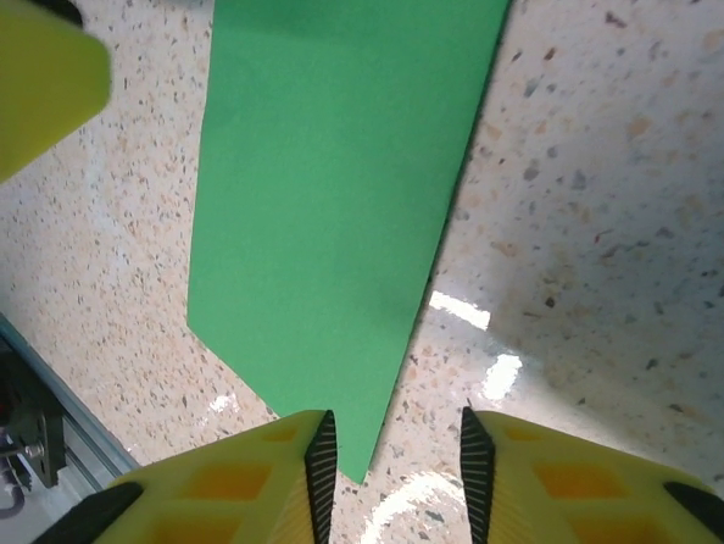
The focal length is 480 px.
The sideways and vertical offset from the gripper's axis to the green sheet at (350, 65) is 12 millimetres to the left and 62 millimetres up.
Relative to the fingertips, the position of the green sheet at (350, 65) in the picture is higher.
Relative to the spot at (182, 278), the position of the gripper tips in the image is lower.
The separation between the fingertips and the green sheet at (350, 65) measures 88 millimetres.
